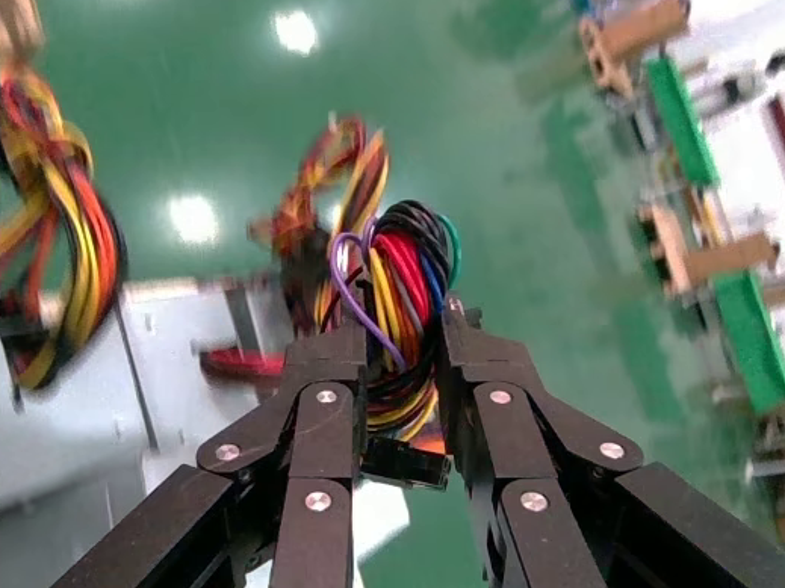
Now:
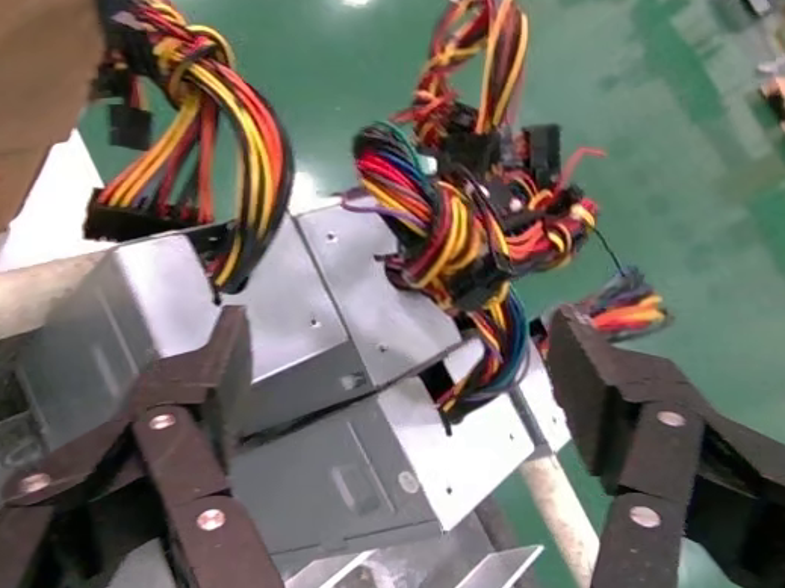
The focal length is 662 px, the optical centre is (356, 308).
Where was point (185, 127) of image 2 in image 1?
[24, 226]
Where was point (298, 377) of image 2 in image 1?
[96, 477]
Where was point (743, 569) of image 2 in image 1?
on the gripper
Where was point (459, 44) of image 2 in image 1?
[328, 172]
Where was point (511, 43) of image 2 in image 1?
[372, 180]
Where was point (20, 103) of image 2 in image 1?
out of view
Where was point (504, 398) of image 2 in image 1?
hidden
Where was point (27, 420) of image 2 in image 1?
out of view
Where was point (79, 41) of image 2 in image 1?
out of view
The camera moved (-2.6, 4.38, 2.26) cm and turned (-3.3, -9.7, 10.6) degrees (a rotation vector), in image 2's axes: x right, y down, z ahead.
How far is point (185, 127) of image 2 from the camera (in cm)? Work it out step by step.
In image 1: (24, 226)
Lens distortion: small
Without the rotation = (24, 226) rotated by (3.3, 9.7, -10.6) degrees = (140, 243)
Shift in y = 243 - 127 = 116 px
Pixels from centre = 243 - 308 = -65 px
Depth = (focal length · move down - pixels from centre · move ahead) / shift = (662 · 4.38 - (-65) · 2.26) / 116 = (2899.56 - (-146.9)) / 116 = 3046.46 / 116 = 26.3 cm
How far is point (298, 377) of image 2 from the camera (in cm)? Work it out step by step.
In image 1: (96, 477)
Lens distortion: small
Without the rotation = (96, 477) rotated by (3.3, 9.7, -10.6) degrees = (250, 462)
Shift in y = 462 - 377 = 85 px
Pixels from centre = 462 - 308 = 154 px
Depth = (focal length · move down - pixels from centre · move ahead) / shift = (662 · 4.38 - 154 · 2.26) / 85 = (2899.56 - 348.04) / 85 = 2551.52 / 85 = 30.0 cm
